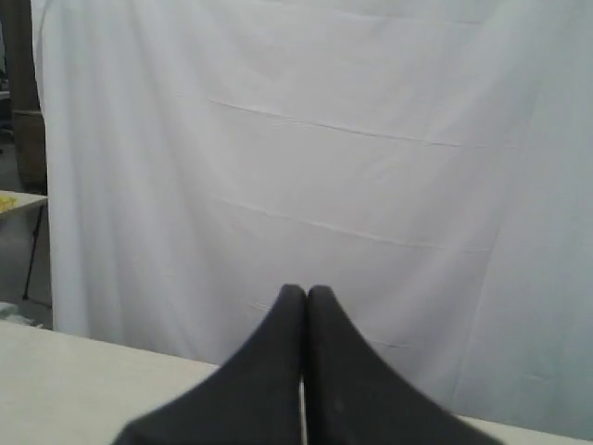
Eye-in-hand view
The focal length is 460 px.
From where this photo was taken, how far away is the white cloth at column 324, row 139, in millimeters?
I'd estimate 1045 millimeters.

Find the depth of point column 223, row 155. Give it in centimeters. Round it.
Maybe 111 centimeters.

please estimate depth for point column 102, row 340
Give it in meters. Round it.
Maybe 1.36 meters.

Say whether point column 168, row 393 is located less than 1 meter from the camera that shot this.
yes

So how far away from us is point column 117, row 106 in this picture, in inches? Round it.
44 inches from the camera.

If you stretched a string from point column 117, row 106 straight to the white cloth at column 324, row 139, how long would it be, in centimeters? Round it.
Around 51 centimeters, point to point.

